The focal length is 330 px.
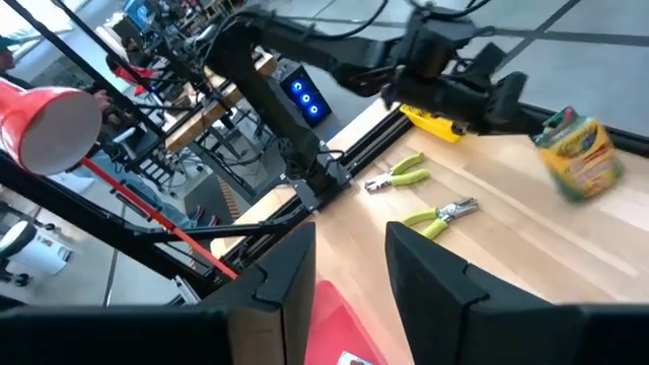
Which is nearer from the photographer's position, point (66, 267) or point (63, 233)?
point (66, 267)

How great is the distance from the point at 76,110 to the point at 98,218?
0.219 meters

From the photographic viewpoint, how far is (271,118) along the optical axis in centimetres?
61.1

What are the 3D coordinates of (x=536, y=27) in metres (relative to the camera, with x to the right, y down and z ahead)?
(1.393, -1.010, 2.127)

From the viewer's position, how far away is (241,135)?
3.143 meters

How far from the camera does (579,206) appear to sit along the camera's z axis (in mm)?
456

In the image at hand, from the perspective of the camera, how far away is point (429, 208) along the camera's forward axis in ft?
1.942

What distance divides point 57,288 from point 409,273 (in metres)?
4.700

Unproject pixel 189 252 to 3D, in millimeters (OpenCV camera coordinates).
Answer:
(-300, 157, 733)

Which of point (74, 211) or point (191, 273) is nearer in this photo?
point (74, 211)

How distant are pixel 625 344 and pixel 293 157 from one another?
0.642m

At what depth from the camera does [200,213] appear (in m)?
2.840

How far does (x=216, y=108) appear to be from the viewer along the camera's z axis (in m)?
1.817

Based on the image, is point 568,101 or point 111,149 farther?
point 111,149

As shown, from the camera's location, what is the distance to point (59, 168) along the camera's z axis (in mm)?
449

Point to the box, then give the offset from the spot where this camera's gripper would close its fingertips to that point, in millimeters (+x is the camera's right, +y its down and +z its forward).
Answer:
(577, 152), offset (326, -58, 323)

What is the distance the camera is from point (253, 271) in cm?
7.0

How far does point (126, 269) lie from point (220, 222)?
119.1 cm
